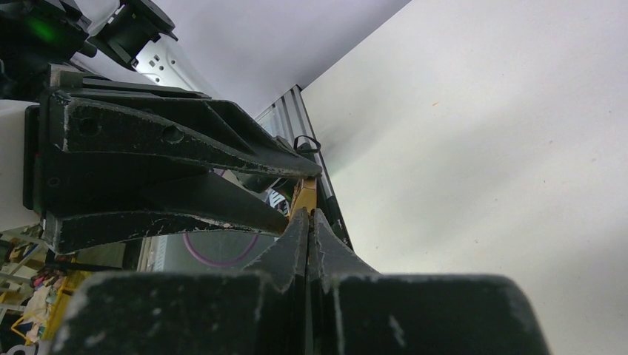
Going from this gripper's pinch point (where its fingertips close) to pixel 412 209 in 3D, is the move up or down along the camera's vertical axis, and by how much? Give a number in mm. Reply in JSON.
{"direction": "down", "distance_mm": 24}

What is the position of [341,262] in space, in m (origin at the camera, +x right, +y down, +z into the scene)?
(0.008, 0.022, 0.084)

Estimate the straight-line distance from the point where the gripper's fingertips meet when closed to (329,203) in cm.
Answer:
36.8

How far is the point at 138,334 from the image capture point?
30 mm

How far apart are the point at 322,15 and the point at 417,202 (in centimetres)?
46.0

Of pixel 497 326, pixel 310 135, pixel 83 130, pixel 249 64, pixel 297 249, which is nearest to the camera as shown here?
pixel 497 326

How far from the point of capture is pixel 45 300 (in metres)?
2.697

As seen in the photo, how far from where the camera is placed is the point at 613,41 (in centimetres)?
36.4

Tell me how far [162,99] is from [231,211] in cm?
6.9

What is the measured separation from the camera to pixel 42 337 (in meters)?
2.480

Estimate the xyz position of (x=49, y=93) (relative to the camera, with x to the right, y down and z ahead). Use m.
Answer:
(-0.104, -0.034, 0.125)

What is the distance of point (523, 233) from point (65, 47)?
1.413ft

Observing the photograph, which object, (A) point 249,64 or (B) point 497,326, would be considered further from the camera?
(A) point 249,64

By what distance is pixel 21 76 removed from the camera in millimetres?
182

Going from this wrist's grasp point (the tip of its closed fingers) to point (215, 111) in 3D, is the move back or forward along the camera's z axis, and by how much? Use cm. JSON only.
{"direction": "forward", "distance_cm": 4.7}

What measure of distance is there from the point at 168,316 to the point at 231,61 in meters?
0.738

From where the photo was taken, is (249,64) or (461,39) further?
(249,64)

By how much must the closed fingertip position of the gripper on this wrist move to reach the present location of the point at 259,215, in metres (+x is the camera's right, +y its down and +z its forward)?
(-0.029, 0.005, 0.039)

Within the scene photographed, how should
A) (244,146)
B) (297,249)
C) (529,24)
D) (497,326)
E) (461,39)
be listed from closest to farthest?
1. (497,326)
2. (297,249)
3. (244,146)
4. (529,24)
5. (461,39)

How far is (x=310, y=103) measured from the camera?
69.3 centimetres

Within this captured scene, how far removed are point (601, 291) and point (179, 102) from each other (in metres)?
0.361

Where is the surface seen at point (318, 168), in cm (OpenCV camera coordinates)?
(0.4, -0.6, 18.2)

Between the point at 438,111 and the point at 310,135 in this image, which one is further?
the point at 310,135

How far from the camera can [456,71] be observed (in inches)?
19.07

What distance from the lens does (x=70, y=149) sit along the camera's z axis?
4.96 inches

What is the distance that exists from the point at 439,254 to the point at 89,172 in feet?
1.144

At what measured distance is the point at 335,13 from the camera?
2.192 ft
